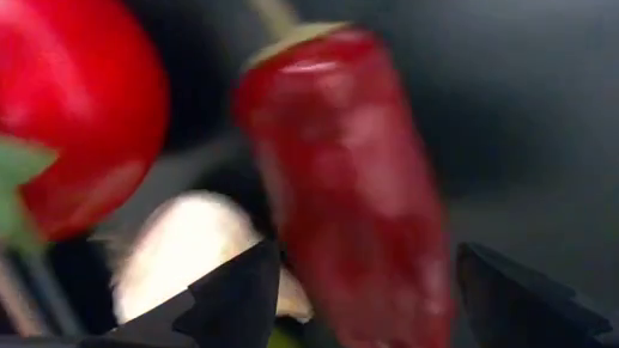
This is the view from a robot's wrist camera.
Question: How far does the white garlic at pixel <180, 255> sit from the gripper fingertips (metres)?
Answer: About 0.055 m

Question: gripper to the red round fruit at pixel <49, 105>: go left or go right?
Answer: Left

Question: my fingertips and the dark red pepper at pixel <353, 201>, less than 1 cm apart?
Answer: No

